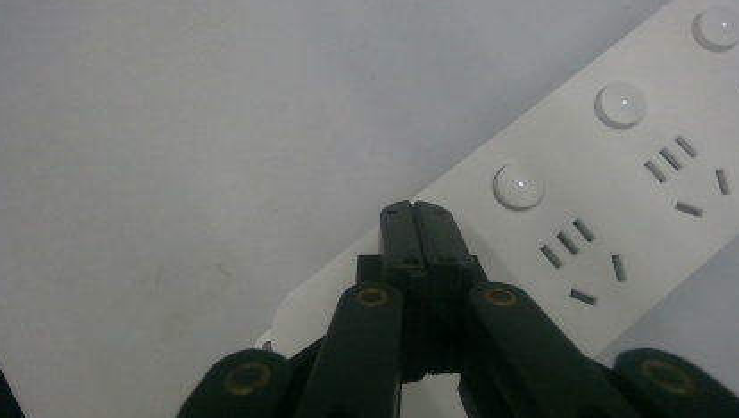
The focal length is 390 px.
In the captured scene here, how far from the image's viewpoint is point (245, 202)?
0.154 meters

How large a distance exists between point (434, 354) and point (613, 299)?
0.067 m

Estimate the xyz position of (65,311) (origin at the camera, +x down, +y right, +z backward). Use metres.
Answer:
(0.039, -0.117, -0.148)

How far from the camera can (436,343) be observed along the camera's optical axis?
76 millimetres

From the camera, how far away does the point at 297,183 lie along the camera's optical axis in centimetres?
15.5

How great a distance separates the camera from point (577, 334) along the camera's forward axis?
11.0 centimetres

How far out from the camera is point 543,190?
117 millimetres

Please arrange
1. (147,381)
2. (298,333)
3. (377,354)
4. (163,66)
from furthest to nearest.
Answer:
1. (163,66)
2. (147,381)
3. (298,333)
4. (377,354)

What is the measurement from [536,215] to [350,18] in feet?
0.377

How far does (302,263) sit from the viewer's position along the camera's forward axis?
0.149 metres

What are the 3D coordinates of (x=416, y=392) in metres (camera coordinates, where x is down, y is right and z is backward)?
(0.042, 0.011, -0.089)

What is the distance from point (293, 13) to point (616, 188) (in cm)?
14.4

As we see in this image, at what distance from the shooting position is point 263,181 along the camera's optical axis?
15.5 centimetres

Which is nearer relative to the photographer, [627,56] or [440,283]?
[440,283]

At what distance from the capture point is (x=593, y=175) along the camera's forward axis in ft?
0.389

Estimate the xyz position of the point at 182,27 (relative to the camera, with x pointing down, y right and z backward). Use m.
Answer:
(-0.080, -0.082, -0.170)

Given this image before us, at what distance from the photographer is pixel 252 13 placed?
170 mm

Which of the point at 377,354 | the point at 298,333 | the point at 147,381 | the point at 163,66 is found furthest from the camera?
the point at 163,66

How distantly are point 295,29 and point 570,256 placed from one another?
0.140 m

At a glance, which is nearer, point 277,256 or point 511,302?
point 511,302

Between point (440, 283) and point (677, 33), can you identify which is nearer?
point (440, 283)

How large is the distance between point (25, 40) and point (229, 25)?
9.1 cm

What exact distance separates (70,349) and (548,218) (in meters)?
0.176
